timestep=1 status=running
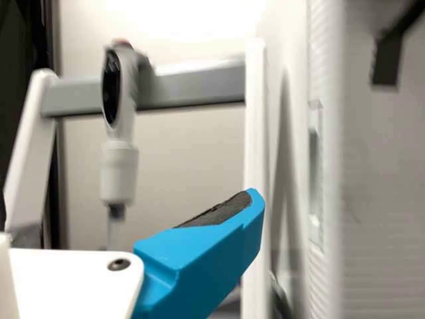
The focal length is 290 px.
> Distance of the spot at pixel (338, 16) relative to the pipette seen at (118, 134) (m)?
0.212 metres.
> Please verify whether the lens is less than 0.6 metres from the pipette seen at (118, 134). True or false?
True.
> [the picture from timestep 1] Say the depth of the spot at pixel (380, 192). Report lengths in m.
0.197 metres.
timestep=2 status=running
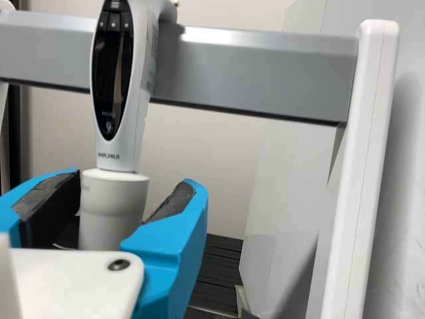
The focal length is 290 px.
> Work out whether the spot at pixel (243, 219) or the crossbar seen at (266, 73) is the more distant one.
The spot at pixel (243, 219).
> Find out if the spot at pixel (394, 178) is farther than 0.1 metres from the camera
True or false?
True.
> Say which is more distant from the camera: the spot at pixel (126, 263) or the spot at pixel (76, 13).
The spot at pixel (76, 13).
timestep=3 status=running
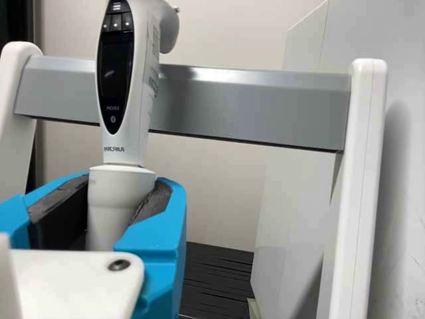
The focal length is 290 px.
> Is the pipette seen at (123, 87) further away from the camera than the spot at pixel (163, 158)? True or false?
False.
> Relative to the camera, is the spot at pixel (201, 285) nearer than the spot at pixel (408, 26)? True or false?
False.
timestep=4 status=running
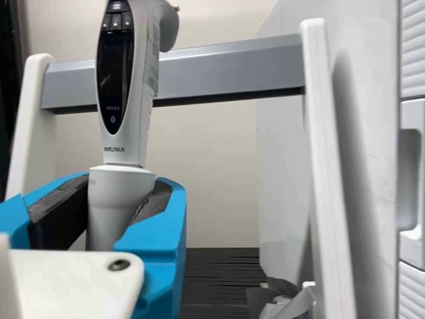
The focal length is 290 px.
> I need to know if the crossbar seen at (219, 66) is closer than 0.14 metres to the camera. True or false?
False.
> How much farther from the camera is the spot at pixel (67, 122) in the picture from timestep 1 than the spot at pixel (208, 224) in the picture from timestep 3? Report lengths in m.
0.226 metres.
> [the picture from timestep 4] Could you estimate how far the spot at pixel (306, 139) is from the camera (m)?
0.242 metres.
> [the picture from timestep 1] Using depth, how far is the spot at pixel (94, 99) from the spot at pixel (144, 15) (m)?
0.893 metres.
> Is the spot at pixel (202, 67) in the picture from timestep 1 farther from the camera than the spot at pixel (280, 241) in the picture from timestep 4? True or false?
False.
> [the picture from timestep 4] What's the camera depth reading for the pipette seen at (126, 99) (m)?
0.116 metres.
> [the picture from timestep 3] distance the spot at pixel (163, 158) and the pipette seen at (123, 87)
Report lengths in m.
0.845 metres.
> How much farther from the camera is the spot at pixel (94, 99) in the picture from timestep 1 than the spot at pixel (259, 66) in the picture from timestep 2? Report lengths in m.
0.159 metres.
